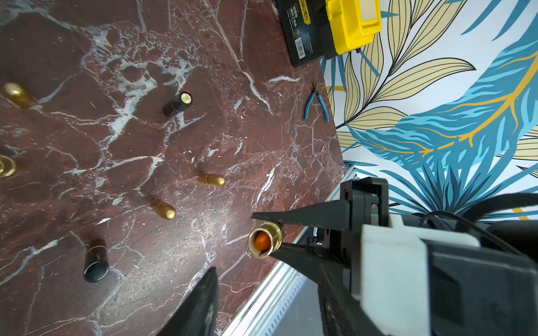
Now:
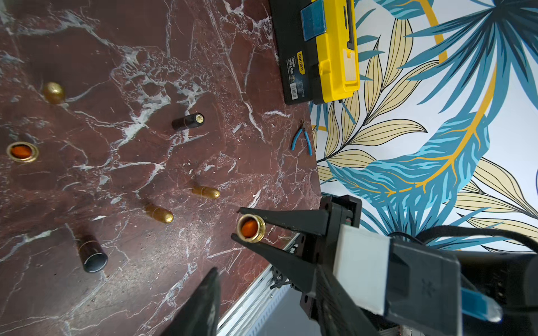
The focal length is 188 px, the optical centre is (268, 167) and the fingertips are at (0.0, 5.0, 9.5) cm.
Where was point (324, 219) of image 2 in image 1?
[345, 212]
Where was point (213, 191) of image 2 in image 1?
[219, 178]
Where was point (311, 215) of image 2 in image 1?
[330, 208]
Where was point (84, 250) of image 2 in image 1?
[89, 257]
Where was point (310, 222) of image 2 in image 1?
[330, 218]
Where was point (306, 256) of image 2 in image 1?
[333, 249]
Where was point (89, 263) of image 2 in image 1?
[89, 273]
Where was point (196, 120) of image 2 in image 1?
[182, 100]
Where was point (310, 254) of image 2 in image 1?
[337, 249]
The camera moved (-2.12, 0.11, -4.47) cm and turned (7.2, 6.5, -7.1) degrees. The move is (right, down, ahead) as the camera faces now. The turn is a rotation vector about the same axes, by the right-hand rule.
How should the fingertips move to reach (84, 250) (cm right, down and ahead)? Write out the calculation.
Match in image 1: (89, 257)
Lens distortion: small
Corrected for the turn = (89, 257) rotated by (-7.2, -6.5, 7.1) degrees = (13, 273)
Parallax in x = 13 − 84 = -71 px
Pixels from centre = 13 − 268 = -255 px
Depth = (focal length × move right − pixels from centre × move ahead) ÷ parallax = (188 × (-2.12) − (-255) × (-4.47)) ÷ (-71) = (-398.56 − 1139.85) ÷ (-71) = -1538.41 ÷ (-71) = 21.7 cm
Right of the camera ≈ -21.3 cm
Down from the camera ≈ 9.0 cm
From the fingertips = (right, down, depth) − fingertips = (-21.3, 9.0, 21.7) − (0.0, 5.0, 9.5) = (-21.3, 4.0, 12.2) cm
Would the fingertips close on that exact spot? no
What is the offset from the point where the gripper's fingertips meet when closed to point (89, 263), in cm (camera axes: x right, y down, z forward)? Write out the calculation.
Match in image 1: (89, 273)
Lens distortion: small
Corrected for the turn = (89, 273) rotated by (-7.2, -6.5, 7.1) degrees = (8, 294)
Parallax in x = 8 − 89 = -81 px
Pixels from centre = 8 − 268 = -260 px
Depth = (focal length × move right − pixels from centre × move ahead) ÷ parallax = (188 × (-2.12) − (-260) × (-4.47)) ÷ (-81) = (-398.56 − 1162.2) ÷ (-81) = -1560.76 ÷ (-81) = 19.3 cm
Right of the camera ≈ -18.4 cm
Down from the camera ≈ 9.3 cm
From the fingertips = (right, down, depth) − fingertips = (-18.4, 9.3, 19.3) − (0.0, 5.0, 9.5) = (-18.4, 4.3, 9.8) cm
Would the fingertips close on that exact spot? no
